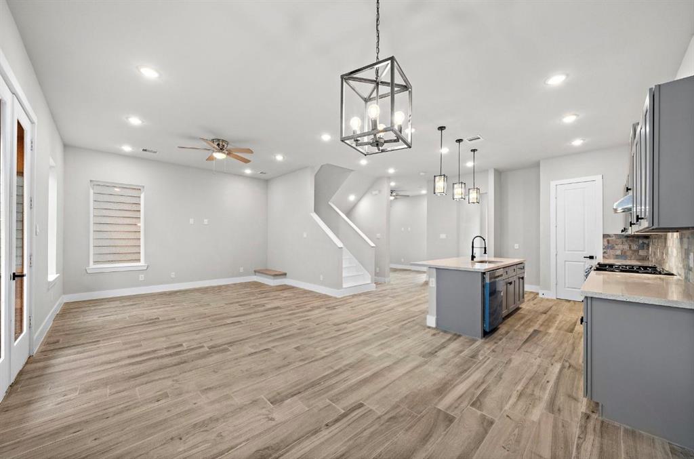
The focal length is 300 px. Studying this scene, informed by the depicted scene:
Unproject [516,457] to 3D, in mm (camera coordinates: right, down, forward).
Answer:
(968, 1308, 1702)

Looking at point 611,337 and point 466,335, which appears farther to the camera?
point 466,335

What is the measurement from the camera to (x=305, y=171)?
6988 millimetres

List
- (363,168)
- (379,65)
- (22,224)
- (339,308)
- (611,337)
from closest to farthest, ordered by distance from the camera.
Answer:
(379,65)
(611,337)
(22,224)
(339,308)
(363,168)

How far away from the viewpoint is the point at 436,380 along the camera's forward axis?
8.54ft

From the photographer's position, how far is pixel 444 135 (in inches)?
185

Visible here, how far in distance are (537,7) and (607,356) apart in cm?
248

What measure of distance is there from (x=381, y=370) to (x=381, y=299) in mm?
3171

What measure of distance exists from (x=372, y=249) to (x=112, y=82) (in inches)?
216

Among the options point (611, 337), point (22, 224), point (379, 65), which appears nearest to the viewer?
point (379, 65)

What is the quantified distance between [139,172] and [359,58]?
574cm

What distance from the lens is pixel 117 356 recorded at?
3.10 metres

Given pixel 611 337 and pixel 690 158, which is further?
pixel 611 337

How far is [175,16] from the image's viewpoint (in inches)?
86.7

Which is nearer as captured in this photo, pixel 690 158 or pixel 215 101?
pixel 690 158

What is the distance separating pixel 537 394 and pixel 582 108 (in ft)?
11.2

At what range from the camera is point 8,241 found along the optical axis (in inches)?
90.8

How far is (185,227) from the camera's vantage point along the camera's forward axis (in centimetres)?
688

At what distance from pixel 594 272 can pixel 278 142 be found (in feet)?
15.6

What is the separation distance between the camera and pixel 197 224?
23.2ft

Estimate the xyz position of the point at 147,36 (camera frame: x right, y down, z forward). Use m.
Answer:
(-1.63, -1.57, 2.42)

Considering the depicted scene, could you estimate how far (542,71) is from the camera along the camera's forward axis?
2877mm

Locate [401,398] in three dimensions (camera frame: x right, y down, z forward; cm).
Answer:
(43, 132, 232)
